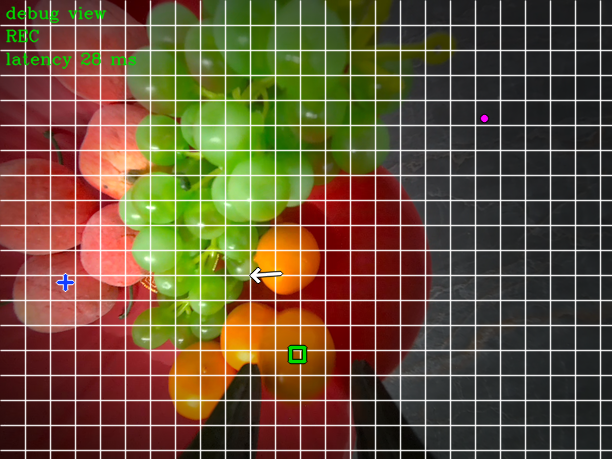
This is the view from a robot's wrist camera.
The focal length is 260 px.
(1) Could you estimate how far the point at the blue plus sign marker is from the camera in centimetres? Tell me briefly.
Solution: That's 12.2 cm.
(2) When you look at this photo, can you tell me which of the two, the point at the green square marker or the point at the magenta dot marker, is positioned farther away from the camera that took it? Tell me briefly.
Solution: The point at the magenta dot marker is deeper.
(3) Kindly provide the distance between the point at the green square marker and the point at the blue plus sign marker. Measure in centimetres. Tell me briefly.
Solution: About 11.7 cm.
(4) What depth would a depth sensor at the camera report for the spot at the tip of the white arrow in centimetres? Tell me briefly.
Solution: I'd estimate 13.3 cm.
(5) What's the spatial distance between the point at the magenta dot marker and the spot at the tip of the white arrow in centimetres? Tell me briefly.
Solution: It comes to 14.7 cm.
